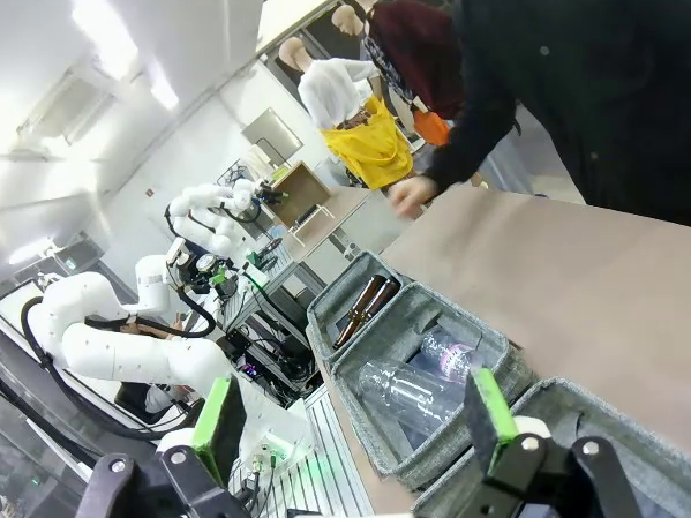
So how far away from us is the surface at column 579, row 346 in this picture? No need to be exact. Use a full sentence. The range from the camera to the surface at column 579, row 346 is 0.5 m.
Compared with the surface at column 264, row 85, is the surface at column 447, row 498 farther from the camera? Answer yes or no. No.
is the surface at column 141, row 417 further away than 6.9 m from cam
Answer yes or no. No.
Is the surface at column 383, row 115 more than 3 m from where the picture was taken? Answer yes or no. No.
Compare the depth of the surface at column 280, row 24 and the surface at column 261, row 257. Which is farther? Use a full sentence. Of the surface at column 280, row 24 and the surface at column 261, row 257, the camera is farther from the surface at column 280, row 24.
